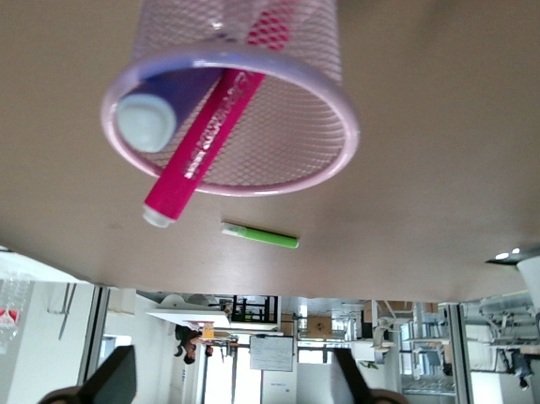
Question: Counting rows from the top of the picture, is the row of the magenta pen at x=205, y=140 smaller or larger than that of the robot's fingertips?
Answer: Smaller.

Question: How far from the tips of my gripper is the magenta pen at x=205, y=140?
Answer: 9.7cm.

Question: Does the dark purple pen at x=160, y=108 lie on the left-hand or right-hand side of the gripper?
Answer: Left.

